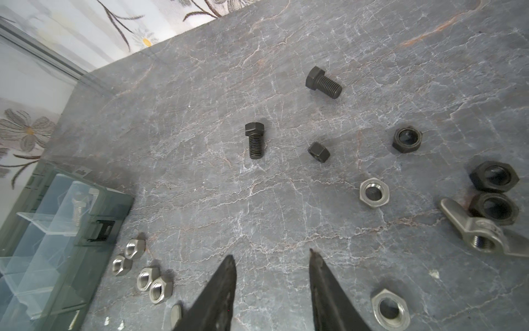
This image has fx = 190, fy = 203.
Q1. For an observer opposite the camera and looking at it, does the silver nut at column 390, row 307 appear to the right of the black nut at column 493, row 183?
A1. yes

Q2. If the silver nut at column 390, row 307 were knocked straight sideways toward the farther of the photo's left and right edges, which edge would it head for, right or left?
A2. left

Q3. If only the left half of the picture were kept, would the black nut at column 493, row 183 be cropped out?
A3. yes

